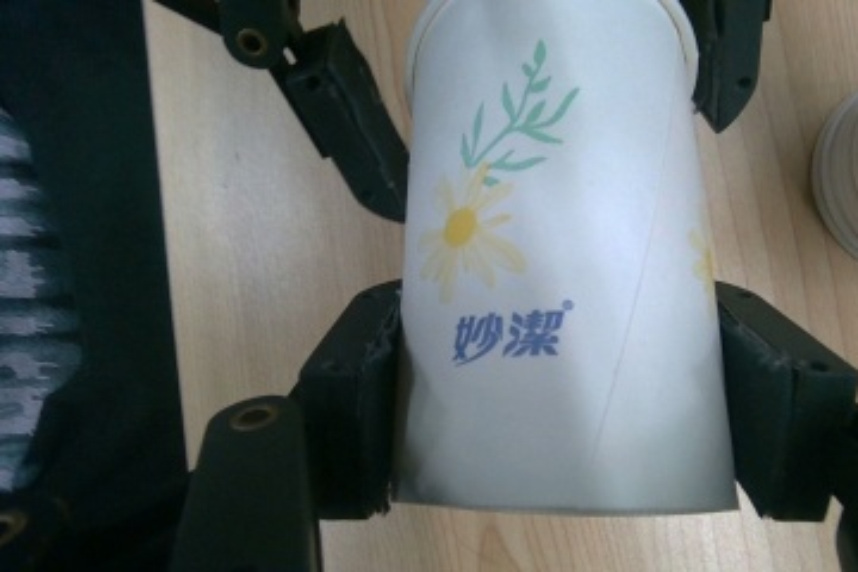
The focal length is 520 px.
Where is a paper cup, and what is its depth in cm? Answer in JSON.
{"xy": [563, 408], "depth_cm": 6.7}
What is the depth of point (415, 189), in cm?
8.3
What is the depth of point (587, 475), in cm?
6.6
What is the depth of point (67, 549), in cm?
20.6
